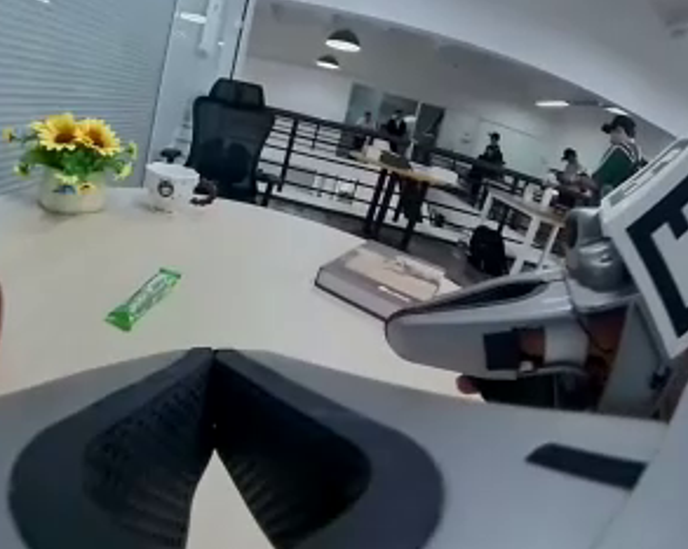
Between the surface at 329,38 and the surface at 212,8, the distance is 2.32 m.
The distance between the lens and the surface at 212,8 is 1.62 m.
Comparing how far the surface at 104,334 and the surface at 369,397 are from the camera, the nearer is the surface at 369,397.
